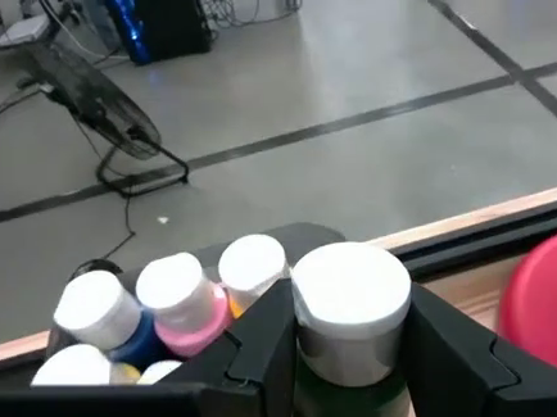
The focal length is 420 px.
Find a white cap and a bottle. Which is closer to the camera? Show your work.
White cap: at (96, 313), depth ≈ 15.8 cm
Bottle: at (351, 277), depth ≈ 8.9 cm
Depths: 8.9 < 15.8
Closer to the camera: bottle
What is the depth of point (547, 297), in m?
0.217
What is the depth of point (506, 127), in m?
1.617
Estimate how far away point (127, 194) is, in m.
1.691
